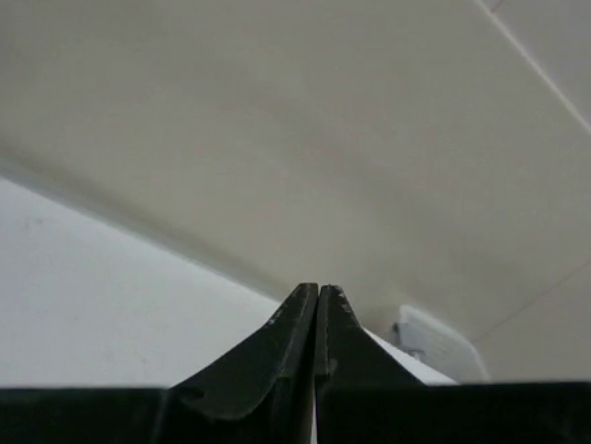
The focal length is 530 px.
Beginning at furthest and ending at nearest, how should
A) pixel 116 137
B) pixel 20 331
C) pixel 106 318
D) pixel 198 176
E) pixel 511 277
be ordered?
1. pixel 511 277
2. pixel 198 176
3. pixel 116 137
4. pixel 106 318
5. pixel 20 331

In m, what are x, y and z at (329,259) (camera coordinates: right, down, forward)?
(0.060, 0.063, 0.890)

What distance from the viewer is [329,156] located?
752mm

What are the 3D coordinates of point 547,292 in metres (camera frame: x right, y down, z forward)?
(0.504, 0.141, 1.005)

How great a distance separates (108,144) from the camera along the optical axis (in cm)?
70.6

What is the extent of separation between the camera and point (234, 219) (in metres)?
0.81

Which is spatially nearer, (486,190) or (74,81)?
(74,81)

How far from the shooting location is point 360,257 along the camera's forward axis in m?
0.90

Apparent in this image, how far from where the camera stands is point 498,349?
1.04 meters

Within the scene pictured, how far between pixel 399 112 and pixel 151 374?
0.46 m

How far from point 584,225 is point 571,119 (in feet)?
0.80

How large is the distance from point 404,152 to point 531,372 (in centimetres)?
53.0

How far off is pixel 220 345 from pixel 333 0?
1.546ft

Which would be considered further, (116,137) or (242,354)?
(116,137)

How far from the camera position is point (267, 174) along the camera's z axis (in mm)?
762

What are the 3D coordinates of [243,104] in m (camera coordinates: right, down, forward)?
(-0.065, -0.151, 0.686)

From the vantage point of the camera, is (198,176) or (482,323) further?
(482,323)

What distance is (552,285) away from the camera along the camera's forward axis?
100.1 cm

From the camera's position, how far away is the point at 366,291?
3.136ft

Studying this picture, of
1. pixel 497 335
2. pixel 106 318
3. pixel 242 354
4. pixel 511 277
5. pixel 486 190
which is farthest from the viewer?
pixel 497 335

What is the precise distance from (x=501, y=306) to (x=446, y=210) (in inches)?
12.56

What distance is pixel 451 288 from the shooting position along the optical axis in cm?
98.1

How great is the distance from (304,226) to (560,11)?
0.46m
